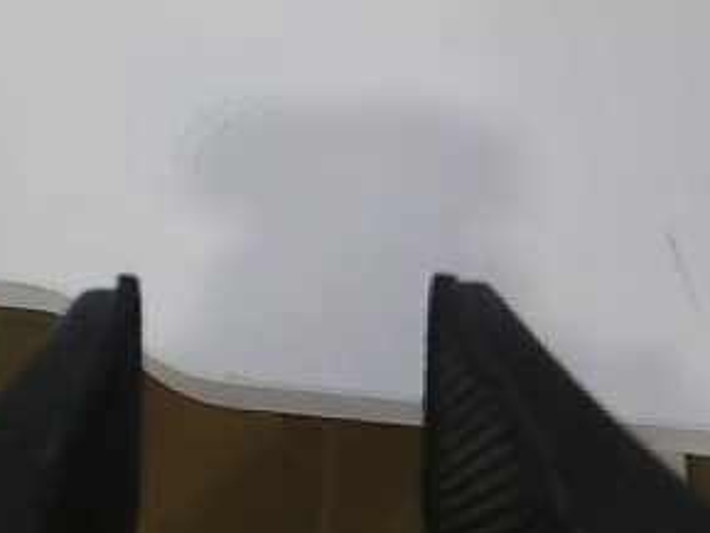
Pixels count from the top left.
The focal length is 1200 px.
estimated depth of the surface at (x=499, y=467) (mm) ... 93
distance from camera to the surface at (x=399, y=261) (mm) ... 348
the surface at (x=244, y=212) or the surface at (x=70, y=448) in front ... surface at (x=70, y=448)
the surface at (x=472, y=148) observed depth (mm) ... 368
